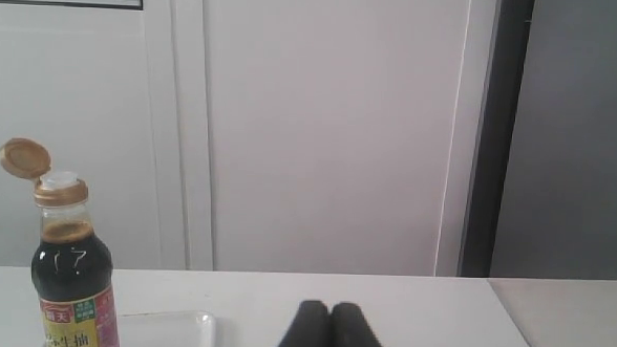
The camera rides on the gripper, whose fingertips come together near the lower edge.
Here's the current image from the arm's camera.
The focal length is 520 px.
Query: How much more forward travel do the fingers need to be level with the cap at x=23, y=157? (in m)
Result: roughly 0.328 metres
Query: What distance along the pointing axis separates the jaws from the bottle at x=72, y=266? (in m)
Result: roughly 0.310 metres
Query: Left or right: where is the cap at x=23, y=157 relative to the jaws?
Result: left
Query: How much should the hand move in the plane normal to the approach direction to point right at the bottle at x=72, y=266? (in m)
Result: left by 0.220 metres; down by 0.140 metres
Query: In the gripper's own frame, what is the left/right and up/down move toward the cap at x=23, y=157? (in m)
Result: left by 0.253 metres; down by 0.046 metres
